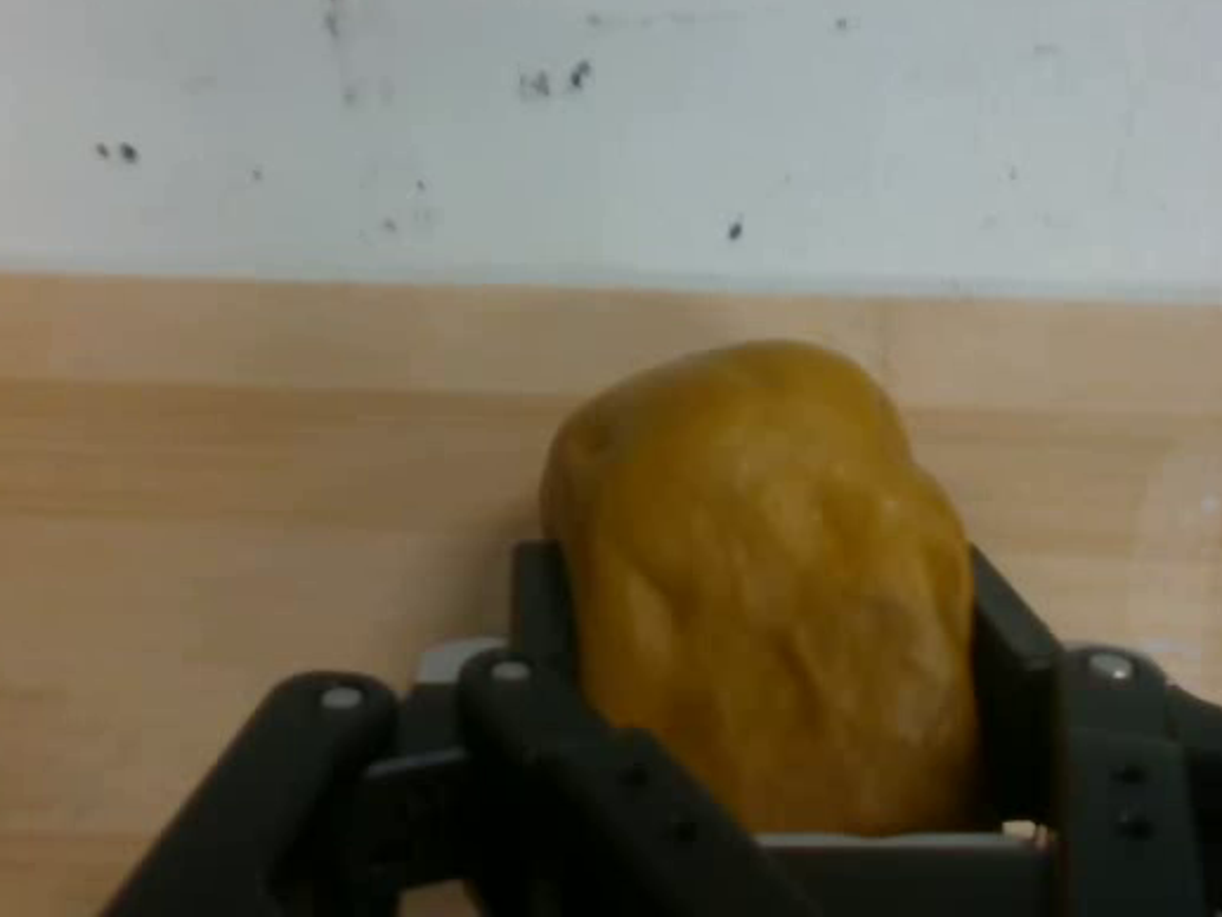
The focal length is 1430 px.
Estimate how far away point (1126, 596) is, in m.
0.229
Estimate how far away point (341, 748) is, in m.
0.123
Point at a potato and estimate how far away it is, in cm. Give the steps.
Location: (769, 575)
Endpoints: (573, 599), (970, 579)
Span in pixels = √((970 - 573)² + (599 - 579)²) = 398 px
Real span ≈ 4.3 cm
Depth = focal length · real span / span in pixels = 1430 · 4.3 / 398 = 15.4 cm
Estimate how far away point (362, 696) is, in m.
0.132
